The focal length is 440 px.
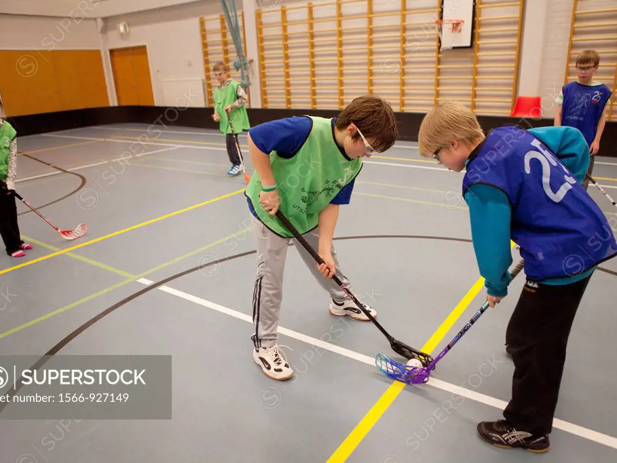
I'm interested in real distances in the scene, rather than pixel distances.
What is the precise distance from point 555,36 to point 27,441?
9.11m

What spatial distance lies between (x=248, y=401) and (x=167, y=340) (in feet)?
2.78

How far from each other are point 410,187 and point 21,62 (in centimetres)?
1324

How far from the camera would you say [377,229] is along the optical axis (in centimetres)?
460

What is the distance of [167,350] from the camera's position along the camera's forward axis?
2.80 metres

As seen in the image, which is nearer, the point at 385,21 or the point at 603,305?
the point at 603,305

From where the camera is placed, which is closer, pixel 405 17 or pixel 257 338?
pixel 257 338

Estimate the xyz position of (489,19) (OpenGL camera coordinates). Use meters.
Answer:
(3.45, 4.05, -8.29)

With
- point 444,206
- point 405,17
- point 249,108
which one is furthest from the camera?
point 249,108

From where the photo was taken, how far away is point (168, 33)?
44.4 feet

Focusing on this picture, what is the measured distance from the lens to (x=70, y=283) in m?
3.82

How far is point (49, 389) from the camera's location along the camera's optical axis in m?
2.54

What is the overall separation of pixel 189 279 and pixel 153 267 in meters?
0.50

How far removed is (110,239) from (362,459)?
3.83 m

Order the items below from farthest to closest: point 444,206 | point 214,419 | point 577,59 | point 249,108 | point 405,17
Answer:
point 249,108 > point 405,17 > point 444,206 > point 577,59 > point 214,419

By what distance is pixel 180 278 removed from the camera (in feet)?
12.4

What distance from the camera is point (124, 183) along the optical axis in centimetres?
717

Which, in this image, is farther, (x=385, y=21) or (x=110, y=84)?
(x=110, y=84)

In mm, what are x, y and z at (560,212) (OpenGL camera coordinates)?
(910, 70, -1561)

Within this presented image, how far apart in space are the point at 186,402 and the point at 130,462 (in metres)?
0.41

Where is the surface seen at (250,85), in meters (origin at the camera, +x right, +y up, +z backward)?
(-1.56, 3.96, -11.97)

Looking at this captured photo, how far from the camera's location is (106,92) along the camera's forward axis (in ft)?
51.9

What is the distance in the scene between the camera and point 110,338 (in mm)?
2973
